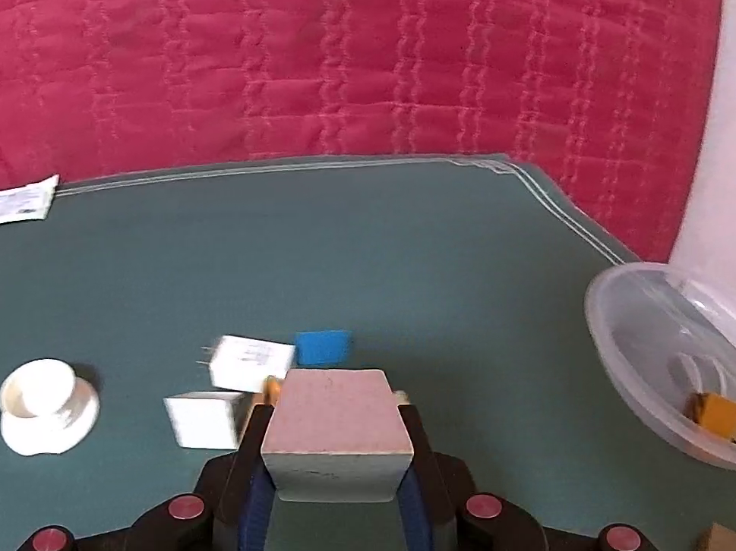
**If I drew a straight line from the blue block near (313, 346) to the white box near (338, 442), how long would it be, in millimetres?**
About 190 mm.

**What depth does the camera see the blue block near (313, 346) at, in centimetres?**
About 28.0 cm.

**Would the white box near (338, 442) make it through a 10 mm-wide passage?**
No.

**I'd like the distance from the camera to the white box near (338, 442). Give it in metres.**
About 0.091 m.

